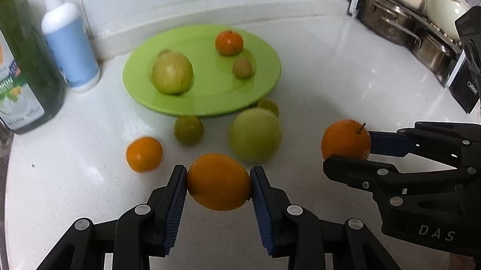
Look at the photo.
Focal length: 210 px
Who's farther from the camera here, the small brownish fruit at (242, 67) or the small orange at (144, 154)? the small brownish fruit
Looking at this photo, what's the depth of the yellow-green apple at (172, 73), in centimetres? 22.1 cm
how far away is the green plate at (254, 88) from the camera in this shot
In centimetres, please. 24.3 cm
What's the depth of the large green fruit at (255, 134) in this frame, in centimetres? 17.1 cm
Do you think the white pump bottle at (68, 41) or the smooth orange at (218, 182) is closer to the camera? the smooth orange
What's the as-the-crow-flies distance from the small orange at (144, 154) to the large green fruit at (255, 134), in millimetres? 96 mm
